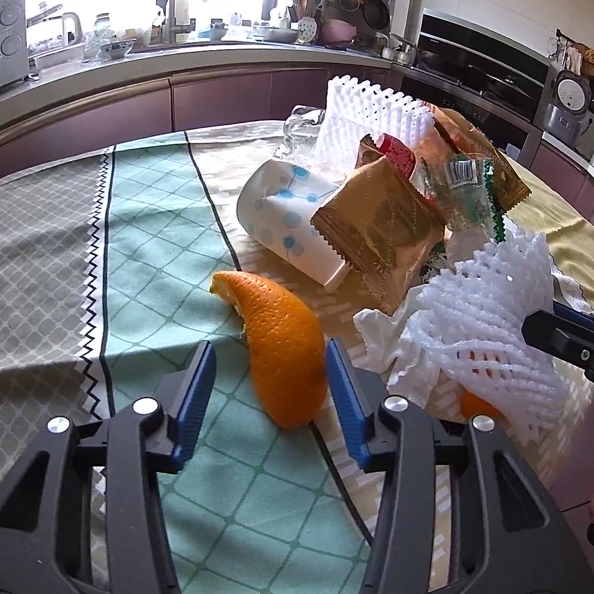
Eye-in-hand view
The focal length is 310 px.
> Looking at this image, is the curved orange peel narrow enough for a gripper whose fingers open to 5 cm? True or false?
True
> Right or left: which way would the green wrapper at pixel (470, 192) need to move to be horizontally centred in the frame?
left
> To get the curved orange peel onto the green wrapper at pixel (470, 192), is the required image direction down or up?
up
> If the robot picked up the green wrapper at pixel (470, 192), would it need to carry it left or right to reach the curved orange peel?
left
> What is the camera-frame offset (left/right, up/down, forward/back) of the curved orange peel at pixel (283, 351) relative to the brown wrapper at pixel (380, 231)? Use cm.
left 5.0, down 5.2, back 2.6
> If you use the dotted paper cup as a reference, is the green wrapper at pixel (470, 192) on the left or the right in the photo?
right
